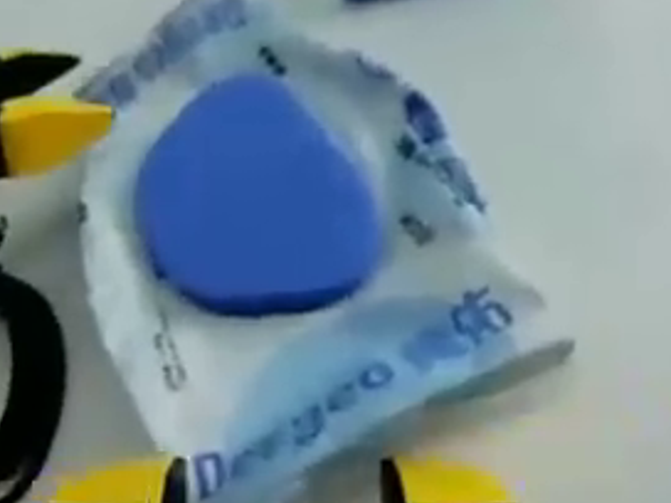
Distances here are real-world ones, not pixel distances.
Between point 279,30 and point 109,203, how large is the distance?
10.0 cm

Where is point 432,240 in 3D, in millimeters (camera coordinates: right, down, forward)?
(27, -3, 142)

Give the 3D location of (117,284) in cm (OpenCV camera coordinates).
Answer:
(-7.1, 1.1, 16.1)

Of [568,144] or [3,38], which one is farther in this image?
[3,38]

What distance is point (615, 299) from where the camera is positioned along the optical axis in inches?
5.10

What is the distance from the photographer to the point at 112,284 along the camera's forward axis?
0.161 meters

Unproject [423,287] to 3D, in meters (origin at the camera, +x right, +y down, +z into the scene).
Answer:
(0.023, 0.009, 0.135)

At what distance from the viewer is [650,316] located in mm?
124

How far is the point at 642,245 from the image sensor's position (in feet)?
0.438

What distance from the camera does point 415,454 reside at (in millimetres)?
128

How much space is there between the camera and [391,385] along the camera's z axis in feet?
0.370

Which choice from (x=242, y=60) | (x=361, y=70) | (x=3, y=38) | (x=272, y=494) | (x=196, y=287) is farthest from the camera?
(x=3, y=38)

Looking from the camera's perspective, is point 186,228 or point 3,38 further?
point 3,38

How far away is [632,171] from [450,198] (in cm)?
6.2

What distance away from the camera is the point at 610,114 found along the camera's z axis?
6.11 inches

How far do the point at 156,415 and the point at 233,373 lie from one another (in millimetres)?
24

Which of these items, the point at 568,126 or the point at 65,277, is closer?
the point at 568,126

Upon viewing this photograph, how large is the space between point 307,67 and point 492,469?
0.510 feet

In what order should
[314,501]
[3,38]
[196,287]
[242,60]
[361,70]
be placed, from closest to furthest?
[314,501], [196,287], [361,70], [242,60], [3,38]

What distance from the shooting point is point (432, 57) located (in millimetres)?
189

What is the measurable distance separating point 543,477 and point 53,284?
7.56 inches

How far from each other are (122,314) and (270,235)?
0.175 feet

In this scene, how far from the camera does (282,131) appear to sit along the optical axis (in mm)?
177
